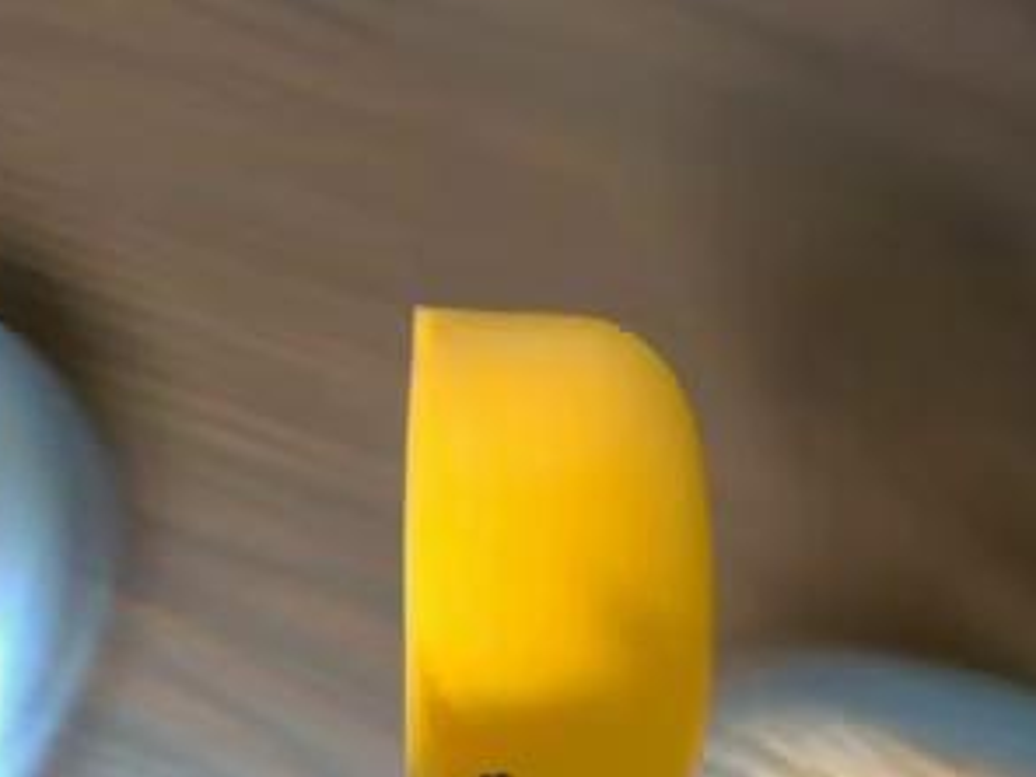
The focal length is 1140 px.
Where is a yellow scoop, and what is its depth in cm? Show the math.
Pixel: (554, 502)
Opposite edges: (407, 586), (708, 586)
Size in the image = 708 − 407 = 301 px
Real size ≈ 3.2 cm
Depth = focal length × real size ÷ size in the image = 1140 × 3.2 ÷ 301 = 12.1 cm
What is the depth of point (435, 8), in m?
0.30
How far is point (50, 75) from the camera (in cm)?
31.2
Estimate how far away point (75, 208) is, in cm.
30.7
